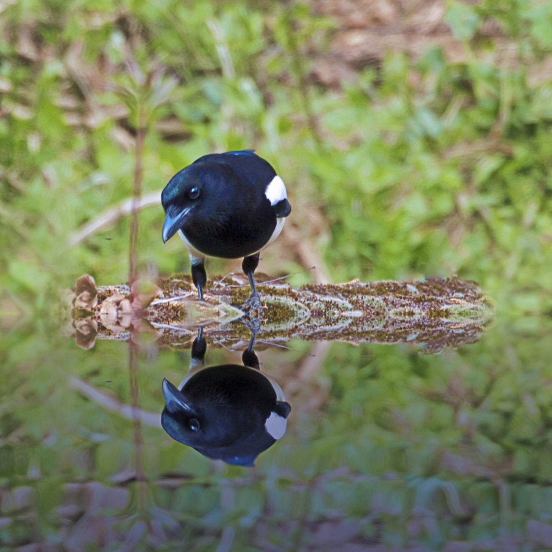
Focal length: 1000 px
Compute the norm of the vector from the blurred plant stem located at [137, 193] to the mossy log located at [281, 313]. 0.193m.
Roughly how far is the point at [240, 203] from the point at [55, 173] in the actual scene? 0.427m.
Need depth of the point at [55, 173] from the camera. 1.124m.
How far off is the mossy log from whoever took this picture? 0.826m.
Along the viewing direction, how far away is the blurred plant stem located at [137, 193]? 0.919m.
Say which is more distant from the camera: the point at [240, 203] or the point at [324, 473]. The point at [240, 203].
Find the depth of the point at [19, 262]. 1.047m.
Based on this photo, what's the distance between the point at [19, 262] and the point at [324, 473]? 0.679m.
